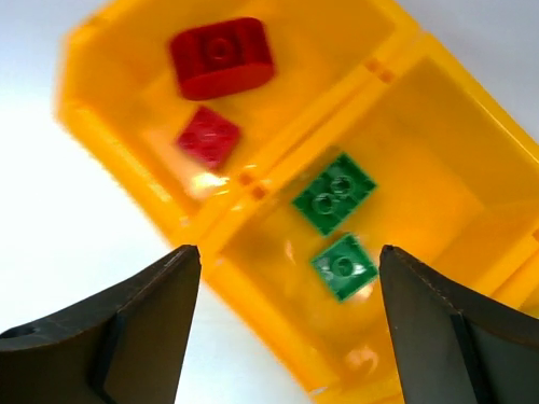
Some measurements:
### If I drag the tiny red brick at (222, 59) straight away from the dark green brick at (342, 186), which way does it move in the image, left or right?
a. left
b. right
a

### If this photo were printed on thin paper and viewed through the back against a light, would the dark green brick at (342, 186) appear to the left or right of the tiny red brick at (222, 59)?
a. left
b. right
a

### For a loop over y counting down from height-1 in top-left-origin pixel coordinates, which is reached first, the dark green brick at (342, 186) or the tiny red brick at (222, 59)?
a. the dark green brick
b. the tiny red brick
a

